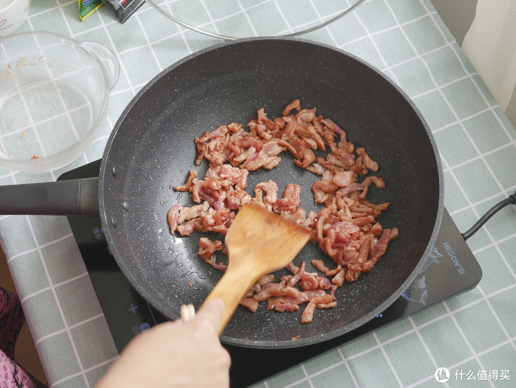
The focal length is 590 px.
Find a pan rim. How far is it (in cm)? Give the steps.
Pixel: (295, 341)
Edge pixels: (103, 155), (431, 243)
Size in the image = sqrt((431 - 103)^2 + (243 - 155)^2) = 340 px
Real size: about 28.4 cm
Depth = focal length * real size / size in the image = 590 * 28.4 / 340 = 49.3 cm
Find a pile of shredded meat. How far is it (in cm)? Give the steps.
Pixel: (330, 191)
Edge pixels: (200, 137), (373, 265)
Size in the image = sqrt((373 - 200)^2 + (265 - 137)^2) = 215 px
Real size: about 21.9 cm
Depth = focal length * real size / size in the image = 590 * 21.9 / 215 = 60.1 cm
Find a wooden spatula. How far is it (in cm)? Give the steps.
Pixel: (255, 253)
Edge pixels: (219, 334), (281, 217)
Size in the image = sqrt((281 - 219)^2 + (334 - 217)^2) = 132 px
Real size: about 11.8 cm
Depth = focal length * real size / size in the image = 590 * 11.8 / 132 = 52.7 cm
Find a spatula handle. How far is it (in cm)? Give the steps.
Pixel: (231, 292)
Edge pixels: (219, 336), (242, 269)
Size in the image = sqrt((242 - 219)^2 + (336 - 269)^2) = 71 px
Real size: about 5.9 cm
Depth = focal length * real size / size in the image = 590 * 5.9 / 71 = 49.0 cm
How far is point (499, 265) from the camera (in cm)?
56.7
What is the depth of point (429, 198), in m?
0.540
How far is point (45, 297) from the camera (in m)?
0.551
